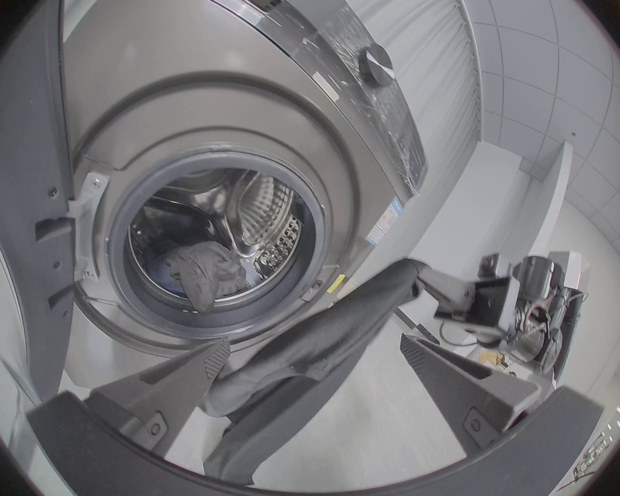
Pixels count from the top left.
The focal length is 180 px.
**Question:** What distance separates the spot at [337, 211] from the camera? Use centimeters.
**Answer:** It's about 29.8 cm away.

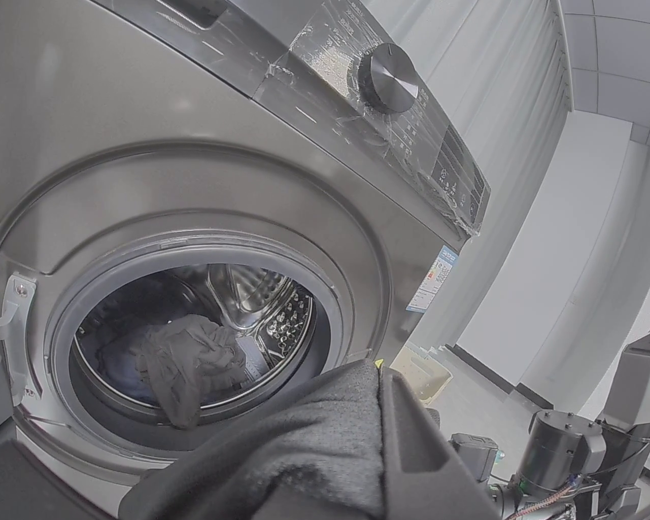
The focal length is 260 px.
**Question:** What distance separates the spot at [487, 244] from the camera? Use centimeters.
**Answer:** It's about 171.7 cm away.

